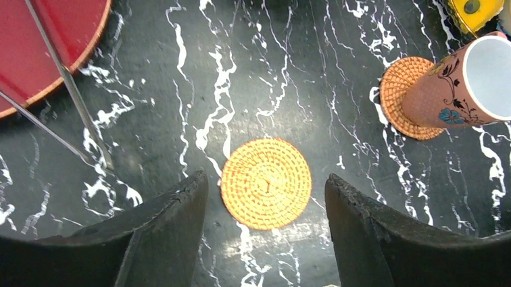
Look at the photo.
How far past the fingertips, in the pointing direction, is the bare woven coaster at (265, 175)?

approx. 9 cm

